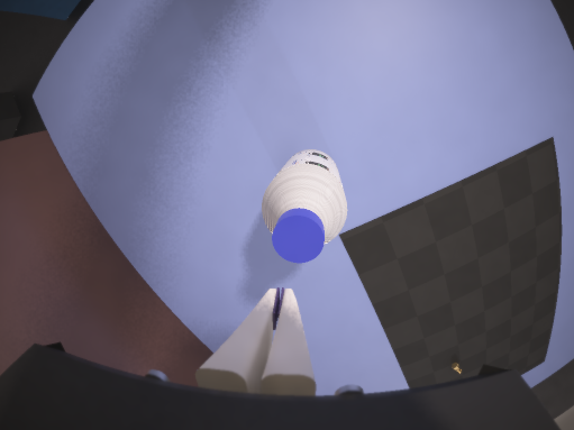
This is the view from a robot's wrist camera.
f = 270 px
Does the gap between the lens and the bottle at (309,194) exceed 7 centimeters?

Yes

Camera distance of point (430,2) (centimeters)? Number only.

21.7

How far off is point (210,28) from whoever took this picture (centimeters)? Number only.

26.3

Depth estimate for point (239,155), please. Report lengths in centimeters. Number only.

31.4

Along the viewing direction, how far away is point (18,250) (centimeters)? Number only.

30.5

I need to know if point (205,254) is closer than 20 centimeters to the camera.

No

